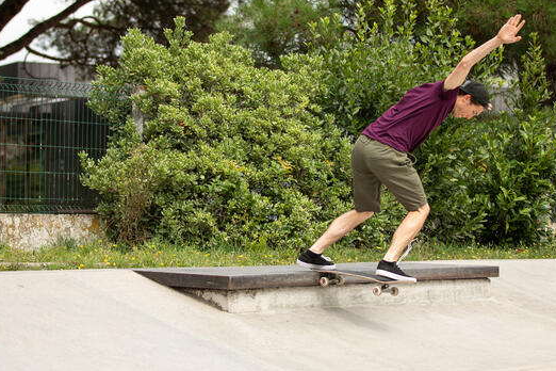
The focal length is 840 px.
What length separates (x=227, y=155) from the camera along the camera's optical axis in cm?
1040

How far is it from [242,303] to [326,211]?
4.46 metres

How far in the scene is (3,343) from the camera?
5.02 meters

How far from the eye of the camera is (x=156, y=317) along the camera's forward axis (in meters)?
6.00

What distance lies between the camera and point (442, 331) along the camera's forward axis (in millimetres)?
6931

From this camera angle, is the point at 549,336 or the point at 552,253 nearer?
the point at 549,336

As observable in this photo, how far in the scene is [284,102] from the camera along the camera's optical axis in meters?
10.9

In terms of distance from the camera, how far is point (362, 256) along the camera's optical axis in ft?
33.4

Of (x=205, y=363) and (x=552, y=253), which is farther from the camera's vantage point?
(x=552, y=253)

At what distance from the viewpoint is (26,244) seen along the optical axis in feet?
33.0

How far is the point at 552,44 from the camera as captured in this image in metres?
14.6

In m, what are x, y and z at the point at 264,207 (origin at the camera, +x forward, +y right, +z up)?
(10.18, -0.16, -0.26)

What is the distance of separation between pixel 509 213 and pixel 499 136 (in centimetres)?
114

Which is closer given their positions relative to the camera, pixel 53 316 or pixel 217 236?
pixel 53 316

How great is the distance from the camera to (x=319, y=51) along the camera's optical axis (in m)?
12.7

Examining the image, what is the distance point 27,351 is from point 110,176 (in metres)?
5.32

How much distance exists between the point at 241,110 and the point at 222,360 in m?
5.88

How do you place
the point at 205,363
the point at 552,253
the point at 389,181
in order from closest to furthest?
the point at 205,363
the point at 389,181
the point at 552,253

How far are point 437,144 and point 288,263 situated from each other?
343 centimetres

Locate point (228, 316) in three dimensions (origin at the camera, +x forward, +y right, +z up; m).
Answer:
(6.37, -0.37, -0.99)

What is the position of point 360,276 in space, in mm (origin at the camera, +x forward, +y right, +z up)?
(6856, 669, -738)

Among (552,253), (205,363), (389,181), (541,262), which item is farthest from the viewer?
(552,253)

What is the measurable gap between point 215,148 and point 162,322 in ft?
15.4
